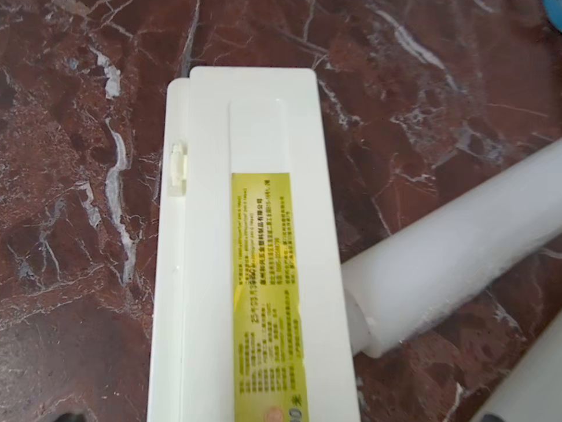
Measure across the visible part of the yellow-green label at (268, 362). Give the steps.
True span ≈ 3.0 cm
Opposite edges: (234, 363), (303, 362)
Span in the image = √((303 − 234)² + (363 − 362)²) = 69 px
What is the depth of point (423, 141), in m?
0.336
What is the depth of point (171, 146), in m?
0.216
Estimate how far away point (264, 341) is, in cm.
17.2
